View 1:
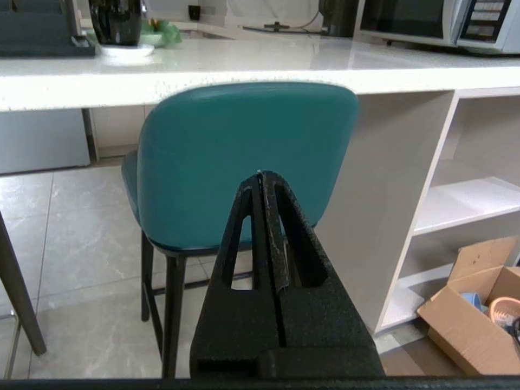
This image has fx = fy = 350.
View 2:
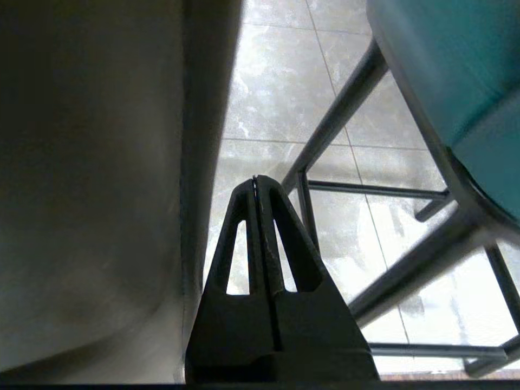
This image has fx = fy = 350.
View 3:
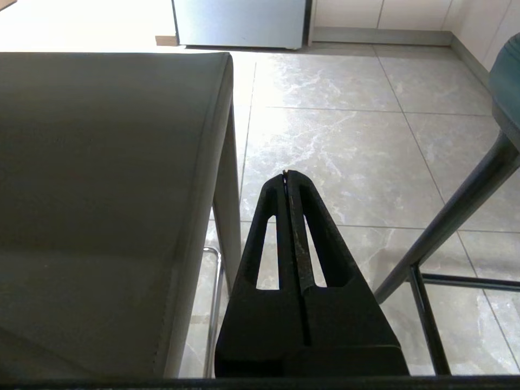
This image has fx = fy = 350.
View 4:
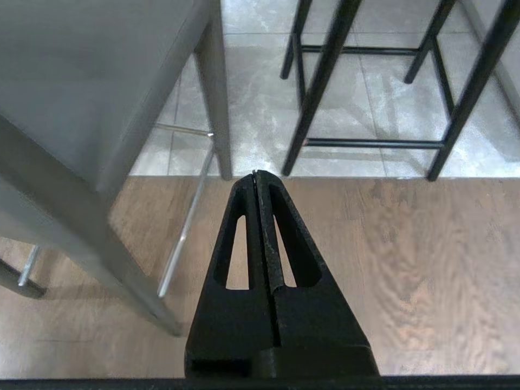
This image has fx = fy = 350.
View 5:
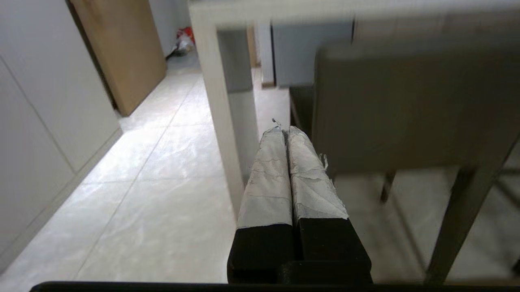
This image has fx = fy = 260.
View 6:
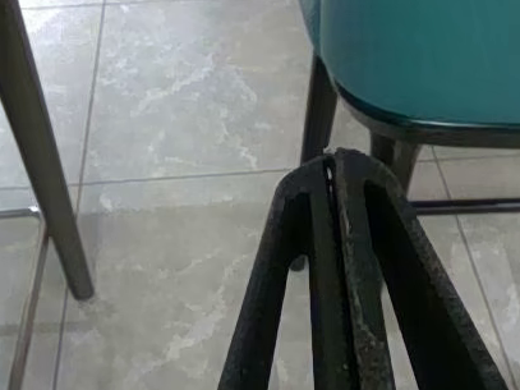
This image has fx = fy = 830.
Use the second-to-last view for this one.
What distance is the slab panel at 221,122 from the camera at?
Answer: 0.556 metres.
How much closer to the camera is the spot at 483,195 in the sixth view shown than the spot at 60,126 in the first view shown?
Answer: 0.604 metres.
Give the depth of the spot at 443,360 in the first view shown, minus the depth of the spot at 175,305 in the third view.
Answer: 0.941 metres.
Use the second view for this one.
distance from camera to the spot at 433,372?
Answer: 0.738 metres.
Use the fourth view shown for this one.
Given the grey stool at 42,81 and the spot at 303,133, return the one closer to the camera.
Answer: The grey stool at 42,81.
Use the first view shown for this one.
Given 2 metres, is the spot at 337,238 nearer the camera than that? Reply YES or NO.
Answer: YES.
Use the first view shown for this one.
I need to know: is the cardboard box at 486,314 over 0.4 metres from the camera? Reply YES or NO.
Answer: YES.
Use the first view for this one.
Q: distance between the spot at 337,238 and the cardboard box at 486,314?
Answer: 0.471 metres.
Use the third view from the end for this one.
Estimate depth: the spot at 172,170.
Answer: 0.975 metres.
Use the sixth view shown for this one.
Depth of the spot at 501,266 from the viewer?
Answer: 1.226 metres.
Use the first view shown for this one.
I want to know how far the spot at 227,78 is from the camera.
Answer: 0.499 metres.
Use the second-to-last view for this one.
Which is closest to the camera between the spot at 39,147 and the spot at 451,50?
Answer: The spot at 451,50.
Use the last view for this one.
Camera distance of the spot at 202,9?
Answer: 1.788 metres.
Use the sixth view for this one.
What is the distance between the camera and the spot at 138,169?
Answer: 1.412 metres.
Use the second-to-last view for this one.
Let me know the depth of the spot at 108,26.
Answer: 1.927 metres.
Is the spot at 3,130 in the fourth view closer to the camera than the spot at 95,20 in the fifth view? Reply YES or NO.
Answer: YES.
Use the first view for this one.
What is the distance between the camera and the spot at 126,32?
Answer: 0.596 metres.
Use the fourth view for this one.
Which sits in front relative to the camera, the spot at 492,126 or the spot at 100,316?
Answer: The spot at 100,316.
